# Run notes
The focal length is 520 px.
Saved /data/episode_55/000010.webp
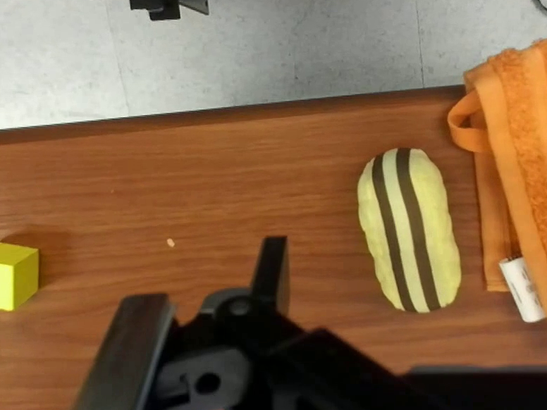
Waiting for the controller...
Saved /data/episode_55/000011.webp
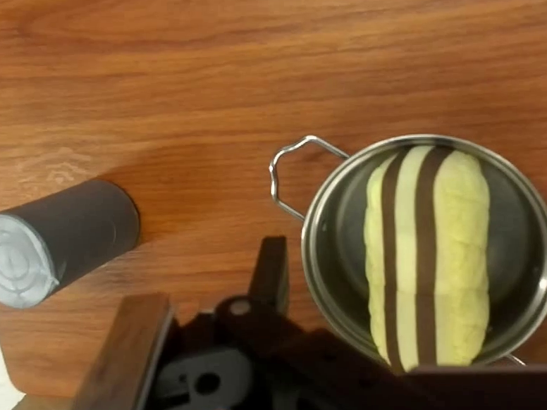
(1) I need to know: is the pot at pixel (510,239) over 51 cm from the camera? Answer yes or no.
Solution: No
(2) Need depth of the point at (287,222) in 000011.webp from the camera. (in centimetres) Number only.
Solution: 25.4
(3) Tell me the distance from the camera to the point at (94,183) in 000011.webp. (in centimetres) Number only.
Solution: 28.1
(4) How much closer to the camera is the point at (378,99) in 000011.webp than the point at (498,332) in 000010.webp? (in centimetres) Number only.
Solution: 9.6
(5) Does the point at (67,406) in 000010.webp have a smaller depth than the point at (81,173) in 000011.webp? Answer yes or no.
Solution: No
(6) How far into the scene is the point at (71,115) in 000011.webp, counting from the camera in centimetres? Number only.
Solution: 28.2
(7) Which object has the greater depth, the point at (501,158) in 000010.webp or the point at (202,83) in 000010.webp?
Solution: point at (202,83) in 000010.webp
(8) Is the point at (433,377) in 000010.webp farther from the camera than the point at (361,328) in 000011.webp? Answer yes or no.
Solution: No
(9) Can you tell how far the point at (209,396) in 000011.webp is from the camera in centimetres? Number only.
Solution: 11.6
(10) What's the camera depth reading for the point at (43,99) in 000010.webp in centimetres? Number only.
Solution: 113.7
